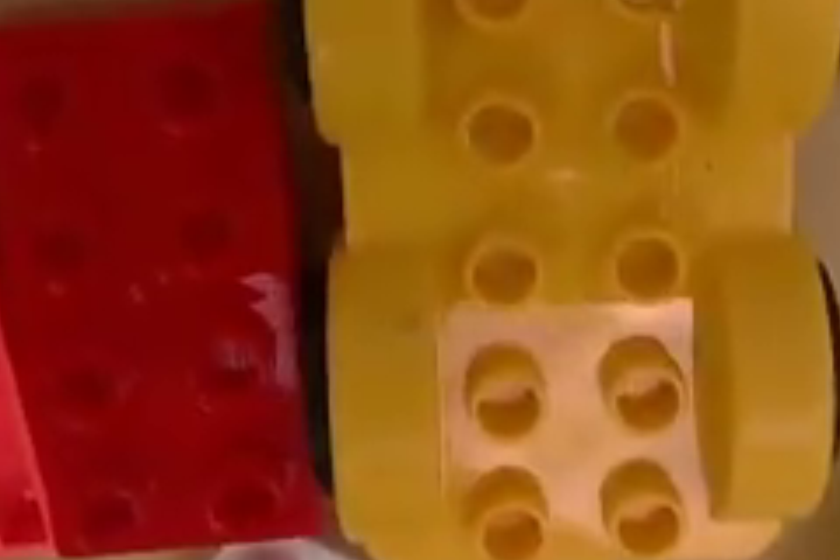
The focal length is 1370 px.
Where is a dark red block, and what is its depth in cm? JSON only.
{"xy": [141, 271], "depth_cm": 15.4}
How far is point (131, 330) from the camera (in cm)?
15.6
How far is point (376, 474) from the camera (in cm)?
15.1
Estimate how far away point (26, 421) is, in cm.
15.9
